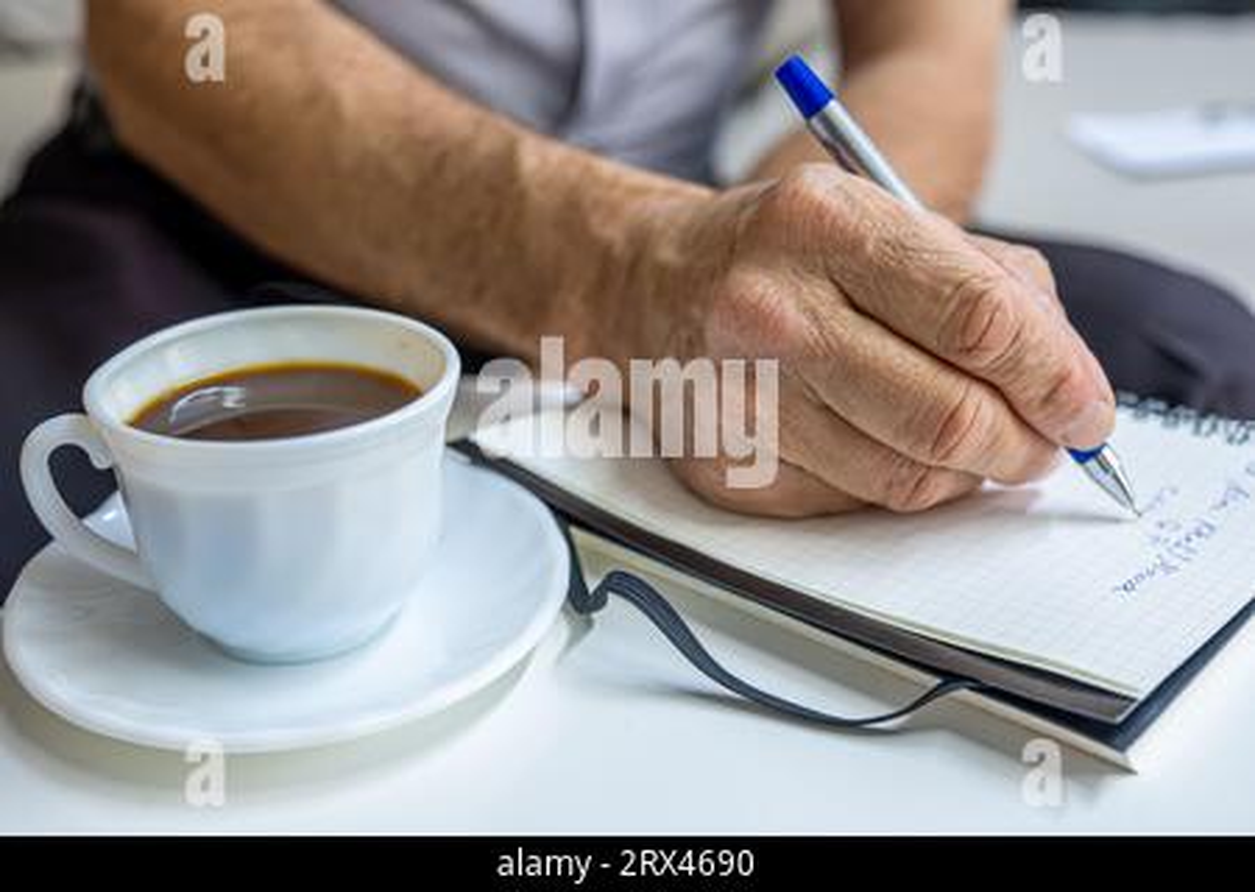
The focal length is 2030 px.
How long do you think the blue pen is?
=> About 143 mm
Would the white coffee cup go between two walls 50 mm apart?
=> No
